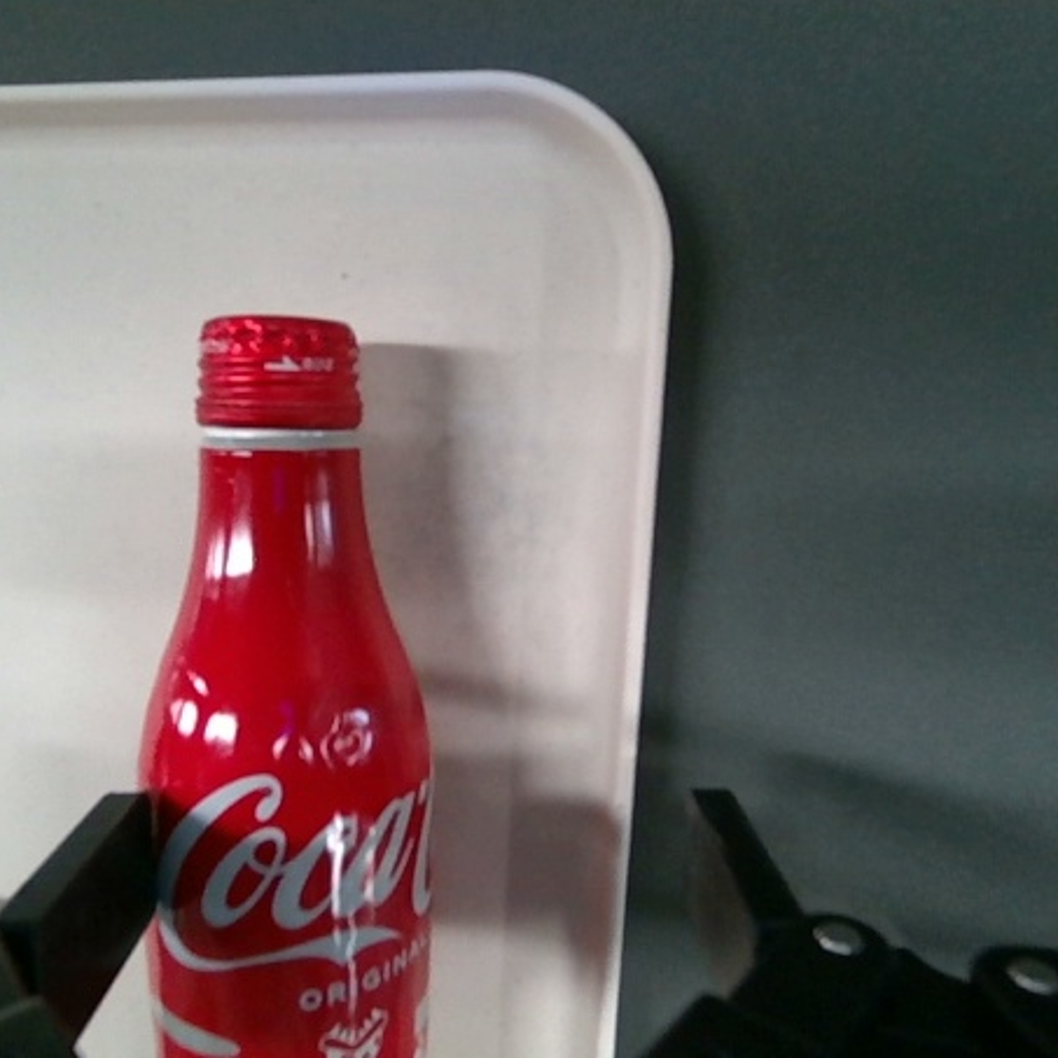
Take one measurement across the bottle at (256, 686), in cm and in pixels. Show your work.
Actual size: about 4.2 cm
Opposite edges: (157, 686), (416, 686)
Apparent size = 416 - 157 = 259 px
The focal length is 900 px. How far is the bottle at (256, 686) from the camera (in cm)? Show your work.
Depth = focal length * actual size / apparent size = 900 * 4.2 / 259 = 14.6 cm
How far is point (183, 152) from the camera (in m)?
0.19
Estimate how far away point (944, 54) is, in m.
0.16
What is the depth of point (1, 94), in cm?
19.3
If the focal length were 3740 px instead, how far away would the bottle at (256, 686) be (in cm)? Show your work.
Depth = focal length * actual size / apparent size = 3740 * 4.2 / 259 = 60.6 cm
